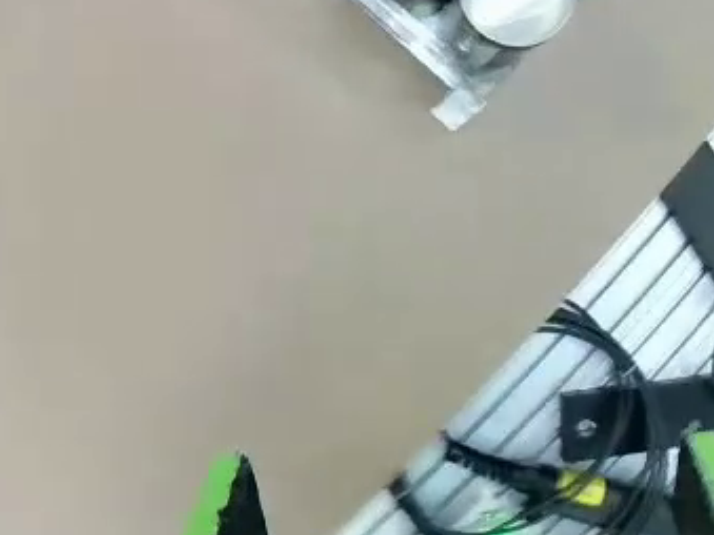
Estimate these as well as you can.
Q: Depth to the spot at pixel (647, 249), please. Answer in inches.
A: ~24.1 in.
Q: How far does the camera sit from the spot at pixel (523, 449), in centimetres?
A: ~63.7 cm.
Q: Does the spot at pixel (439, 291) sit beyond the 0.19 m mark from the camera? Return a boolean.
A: True
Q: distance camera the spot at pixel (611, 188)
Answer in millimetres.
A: ~462 mm.
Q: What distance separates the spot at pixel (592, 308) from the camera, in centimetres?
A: ~61.9 cm.
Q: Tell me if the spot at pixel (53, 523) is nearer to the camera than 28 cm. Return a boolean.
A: False
